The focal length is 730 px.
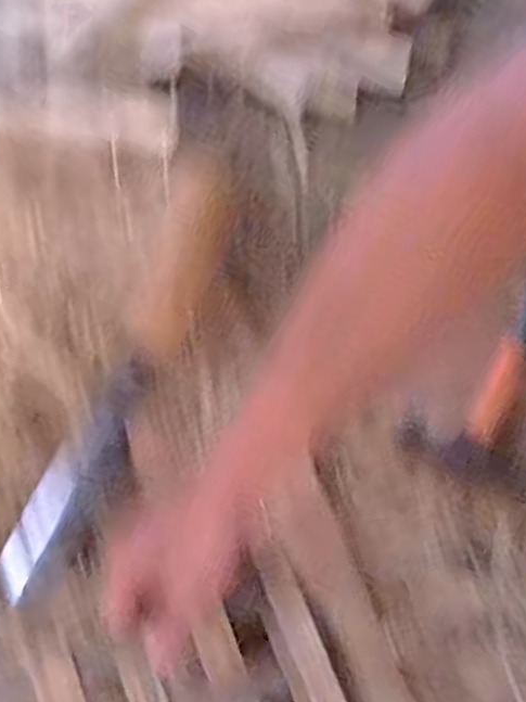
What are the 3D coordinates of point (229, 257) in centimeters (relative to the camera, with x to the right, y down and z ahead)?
(-2.5, -6.8, 57.0)

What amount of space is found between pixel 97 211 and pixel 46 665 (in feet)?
1.049

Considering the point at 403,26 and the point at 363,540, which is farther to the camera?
the point at 403,26

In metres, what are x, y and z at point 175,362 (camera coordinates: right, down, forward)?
(-0.061, 0.010, 0.520)

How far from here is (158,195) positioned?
583 mm

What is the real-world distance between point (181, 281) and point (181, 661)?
0.870 feet

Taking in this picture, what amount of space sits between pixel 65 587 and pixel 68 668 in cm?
5.8

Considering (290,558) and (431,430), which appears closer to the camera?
(290,558)

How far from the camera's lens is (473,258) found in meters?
0.590

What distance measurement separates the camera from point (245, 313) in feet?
1.795

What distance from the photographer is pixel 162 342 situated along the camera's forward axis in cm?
52.4

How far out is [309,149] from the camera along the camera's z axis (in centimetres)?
65.1

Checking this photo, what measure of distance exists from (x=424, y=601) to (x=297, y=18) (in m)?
0.523

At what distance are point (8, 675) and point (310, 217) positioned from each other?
0.411 metres

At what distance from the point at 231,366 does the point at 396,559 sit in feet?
0.589

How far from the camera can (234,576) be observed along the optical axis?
1.488 ft

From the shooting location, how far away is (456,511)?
1.693 feet

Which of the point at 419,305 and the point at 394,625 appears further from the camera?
the point at 419,305

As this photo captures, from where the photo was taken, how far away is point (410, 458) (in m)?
0.527

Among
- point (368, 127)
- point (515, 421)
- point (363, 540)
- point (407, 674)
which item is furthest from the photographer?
point (368, 127)

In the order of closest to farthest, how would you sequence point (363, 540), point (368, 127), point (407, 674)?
point (407, 674) → point (363, 540) → point (368, 127)

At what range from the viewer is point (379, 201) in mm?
620

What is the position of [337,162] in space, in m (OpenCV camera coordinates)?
(0.064, -0.157, 0.647)
